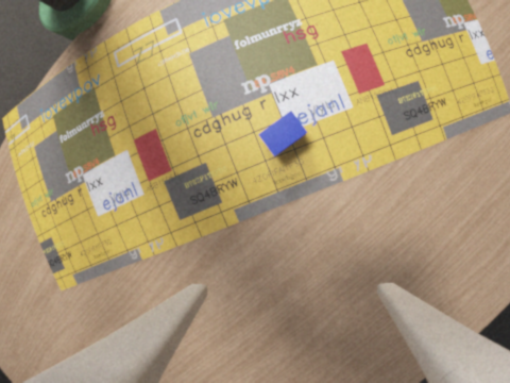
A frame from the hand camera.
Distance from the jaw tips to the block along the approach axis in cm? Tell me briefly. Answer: The block is 9.5 cm ahead.
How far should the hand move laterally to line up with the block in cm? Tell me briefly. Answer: Looks like 0.6 cm to the left.
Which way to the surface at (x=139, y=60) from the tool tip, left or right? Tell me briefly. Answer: Should be left.
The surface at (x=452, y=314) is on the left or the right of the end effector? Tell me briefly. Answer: Confirmed: right.
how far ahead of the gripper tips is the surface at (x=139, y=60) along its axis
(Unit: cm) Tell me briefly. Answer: About 12.4 cm along the axis.
